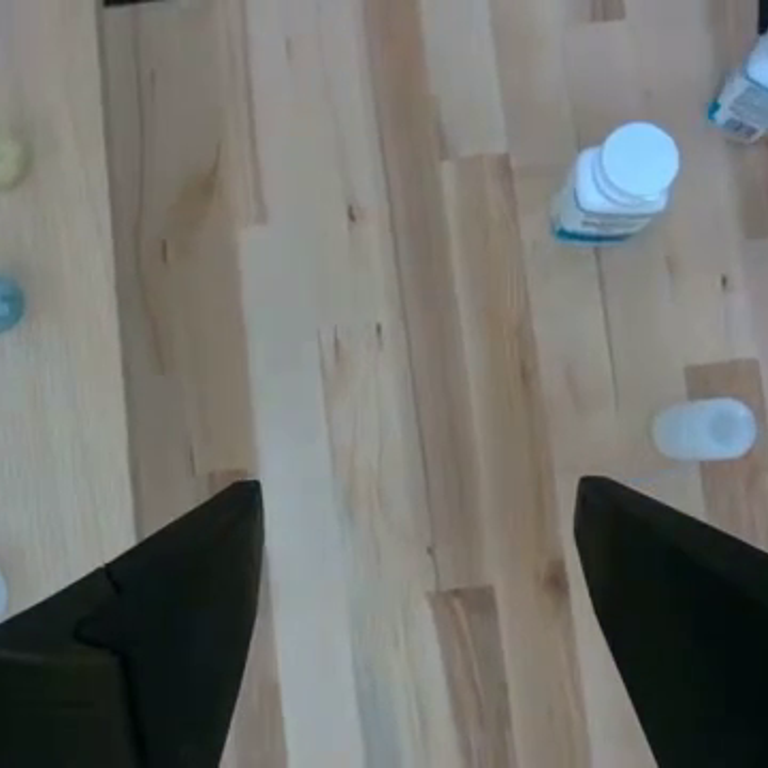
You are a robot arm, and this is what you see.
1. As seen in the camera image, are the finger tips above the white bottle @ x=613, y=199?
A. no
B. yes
A. no
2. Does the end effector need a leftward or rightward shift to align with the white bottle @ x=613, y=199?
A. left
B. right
B. right
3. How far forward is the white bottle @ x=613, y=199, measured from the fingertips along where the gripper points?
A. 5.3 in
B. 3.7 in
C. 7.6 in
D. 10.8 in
D. 10.8 in
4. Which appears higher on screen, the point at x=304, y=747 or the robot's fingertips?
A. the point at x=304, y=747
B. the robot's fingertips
B. the robot's fingertips
